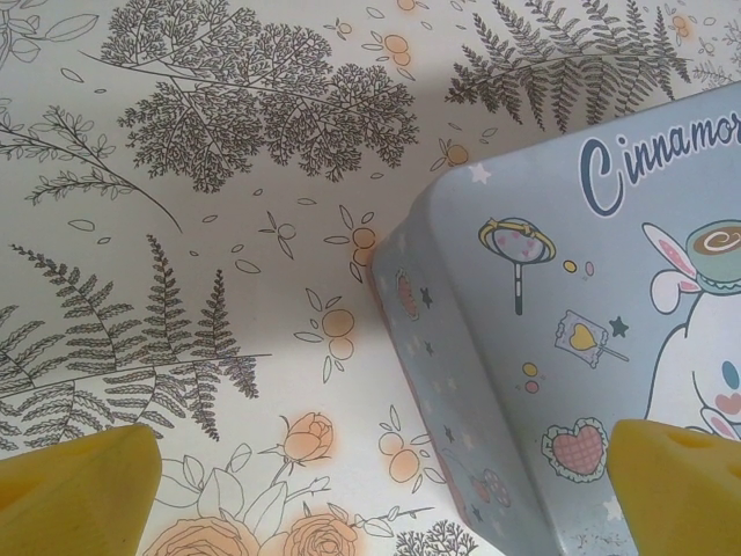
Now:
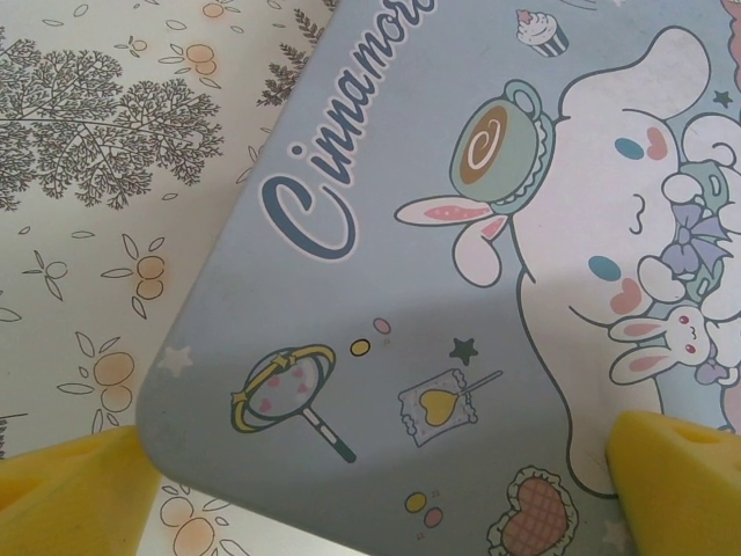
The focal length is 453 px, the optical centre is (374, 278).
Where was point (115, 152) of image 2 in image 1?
[329, 128]
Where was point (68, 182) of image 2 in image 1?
[292, 151]
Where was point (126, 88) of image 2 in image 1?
[336, 68]
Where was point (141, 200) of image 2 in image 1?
[354, 176]
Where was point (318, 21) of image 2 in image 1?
[493, 28]
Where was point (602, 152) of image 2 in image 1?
out of view
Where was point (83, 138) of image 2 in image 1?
[302, 111]
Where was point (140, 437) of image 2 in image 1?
on the gripper
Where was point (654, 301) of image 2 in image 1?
out of view
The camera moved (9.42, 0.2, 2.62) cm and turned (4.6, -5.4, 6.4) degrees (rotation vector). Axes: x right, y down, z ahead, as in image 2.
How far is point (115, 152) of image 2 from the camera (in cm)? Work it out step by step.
In image 1: (329, 128)
Lens distortion: small
Corrected for the turn = (329, 128) rotated by (-4.6, 5.4, -6.4) degrees = (358, 172)
Shift in x = 358 - 115 = 243 px
Pixels from centre = 358 - 374 = -16 px
Depth = (focal length · move right - pixels from centre · move ahead) / shift = (453 · 9.42 - (-16) · 2.62) / 243 = (4267.26 - (-41.92)) / 243 = 4309.18 / 243 = 17.7 cm
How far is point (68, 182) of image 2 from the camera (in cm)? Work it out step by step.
In image 1: (292, 151)
Lens distortion: small
Corrected for the turn = (292, 151) rotated by (-4.6, 5.4, -6.4) degrees = (325, 198)
Shift in x = 325 - 68 = 257 px
Pixels from centre = 325 - 374 = -49 px
Depth = (focal length · move right - pixels from centre · move ahead) / shift = (453 · 9.42 - (-49) · 2.62) / 257 = (4267.26 - (-128.38)) / 257 = 4395.64 / 257 = 17.1 cm
